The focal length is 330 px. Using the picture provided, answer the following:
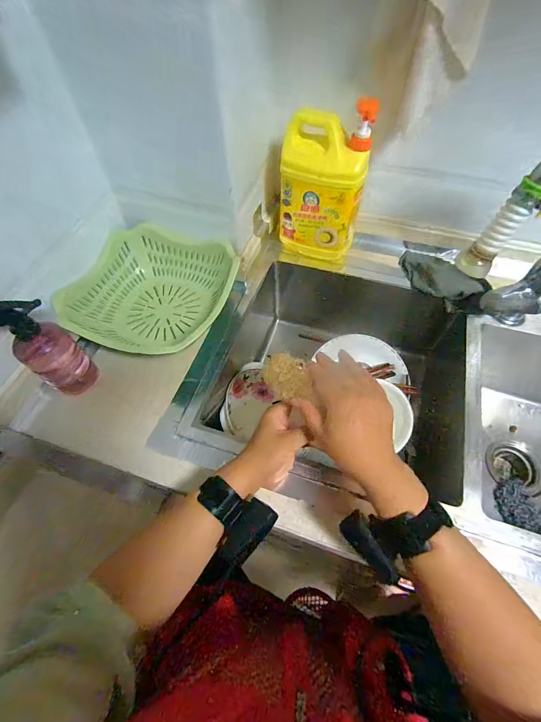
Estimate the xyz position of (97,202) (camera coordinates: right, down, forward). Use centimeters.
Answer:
(-29.4, -26.9, 55.6)

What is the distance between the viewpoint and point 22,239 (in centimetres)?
47.0

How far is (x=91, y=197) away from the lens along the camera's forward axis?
54.5cm

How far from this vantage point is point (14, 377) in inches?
18.52

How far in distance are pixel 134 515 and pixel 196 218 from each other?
1.790ft

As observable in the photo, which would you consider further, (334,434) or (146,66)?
(146,66)

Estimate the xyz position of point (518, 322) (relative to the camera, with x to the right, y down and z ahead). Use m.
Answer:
(0.450, -0.070, 0.593)

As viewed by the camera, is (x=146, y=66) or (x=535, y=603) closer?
(x=535, y=603)

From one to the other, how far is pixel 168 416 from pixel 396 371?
43.0cm

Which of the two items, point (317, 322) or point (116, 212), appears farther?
point (317, 322)

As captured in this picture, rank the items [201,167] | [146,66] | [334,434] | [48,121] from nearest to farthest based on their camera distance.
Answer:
[334,434], [48,121], [146,66], [201,167]

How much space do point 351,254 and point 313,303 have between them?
13.9 centimetres

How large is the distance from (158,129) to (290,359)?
18.85 inches

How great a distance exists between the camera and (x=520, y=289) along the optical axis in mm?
536

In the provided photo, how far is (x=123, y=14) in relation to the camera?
450 mm

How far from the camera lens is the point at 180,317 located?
0.585 meters

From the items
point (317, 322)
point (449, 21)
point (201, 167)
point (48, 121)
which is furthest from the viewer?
point (317, 322)

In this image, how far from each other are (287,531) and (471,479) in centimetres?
26.2

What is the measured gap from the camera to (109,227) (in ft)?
1.899

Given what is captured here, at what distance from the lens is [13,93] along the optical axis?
0.405 metres

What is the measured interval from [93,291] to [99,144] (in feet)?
0.758

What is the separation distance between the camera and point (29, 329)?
1.463ft

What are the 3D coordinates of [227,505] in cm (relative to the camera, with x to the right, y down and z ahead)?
(-5.1, 16.9, 38.3)
